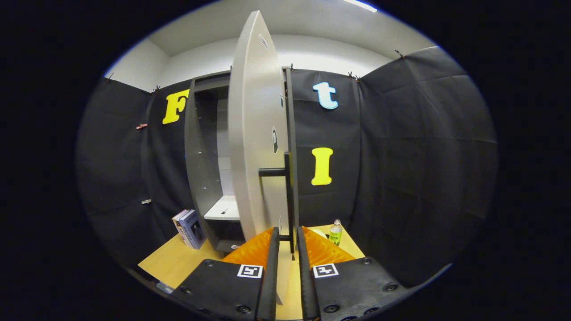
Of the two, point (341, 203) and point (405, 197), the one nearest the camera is point (405, 197).
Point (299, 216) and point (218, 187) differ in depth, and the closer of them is point (218, 187).
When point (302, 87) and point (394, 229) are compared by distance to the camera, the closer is point (394, 229).
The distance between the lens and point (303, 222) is 40.6 inches.
